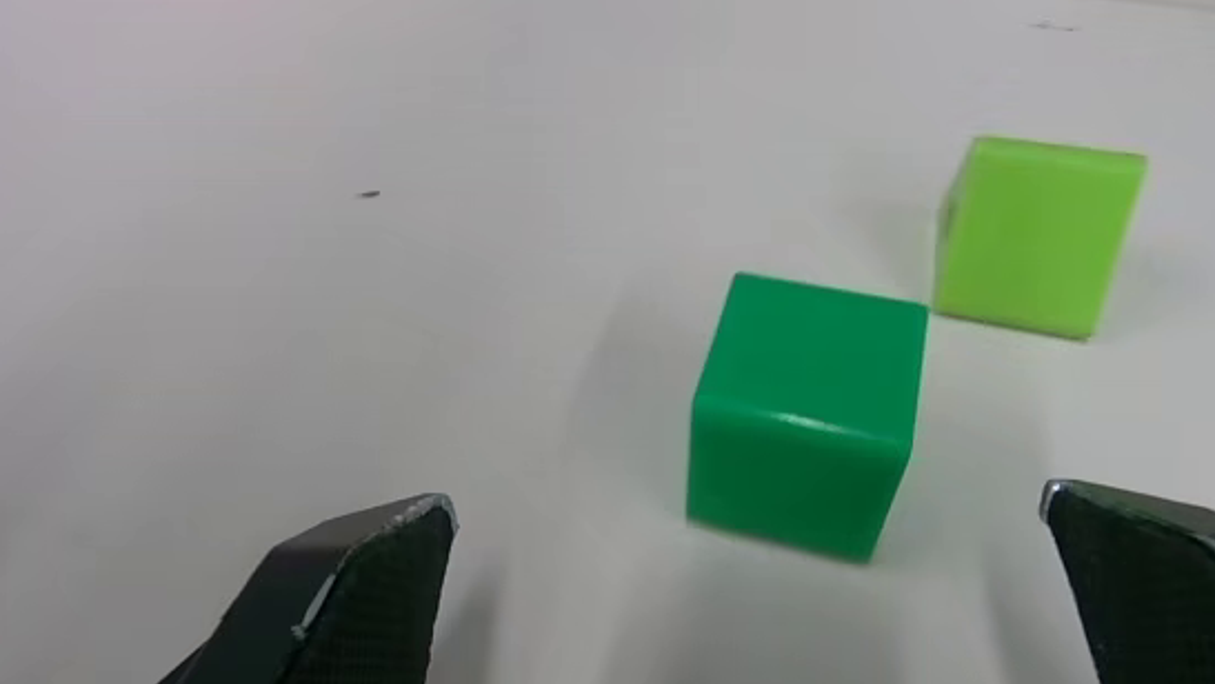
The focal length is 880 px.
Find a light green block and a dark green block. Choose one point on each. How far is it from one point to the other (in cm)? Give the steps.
Light green block: pixel (1040, 232), depth: about 15.3 cm
Dark green block: pixel (809, 416), depth: about 11.3 cm
Offset across the image: about 5.9 cm
Depth offset = 15.3 - 11.3 = 4.0 cm
Straight-line distance = sqrt(offset across the image^2 + depth offset^2) = sqrt(5.9^2 + 4.0^2) = 7.1 cm
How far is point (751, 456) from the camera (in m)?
0.12
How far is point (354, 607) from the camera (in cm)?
7.2
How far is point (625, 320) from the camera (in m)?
0.17
